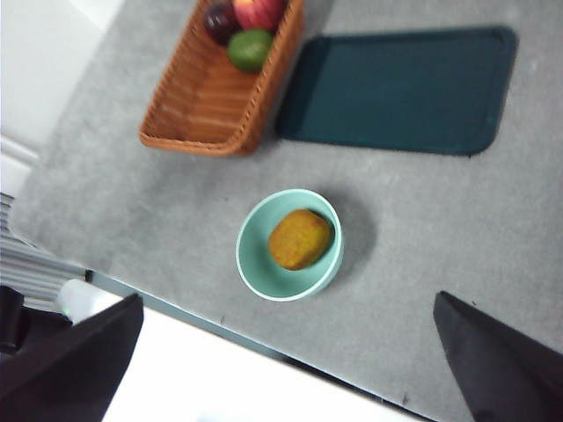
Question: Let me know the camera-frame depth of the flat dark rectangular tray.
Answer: 47.4 centimetres

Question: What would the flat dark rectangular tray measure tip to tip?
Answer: 27.1 centimetres

